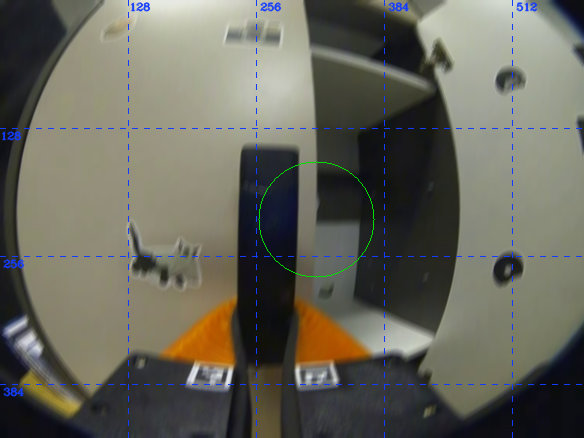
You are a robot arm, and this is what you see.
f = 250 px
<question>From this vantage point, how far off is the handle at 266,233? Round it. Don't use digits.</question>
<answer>thirteen centimetres</answer>
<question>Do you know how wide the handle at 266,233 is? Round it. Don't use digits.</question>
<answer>three centimetres</answer>
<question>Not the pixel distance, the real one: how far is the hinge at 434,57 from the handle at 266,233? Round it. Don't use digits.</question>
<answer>thirty-eight centimetres</answer>
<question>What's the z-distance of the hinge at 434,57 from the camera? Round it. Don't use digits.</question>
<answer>twenty-five centimetres</answer>
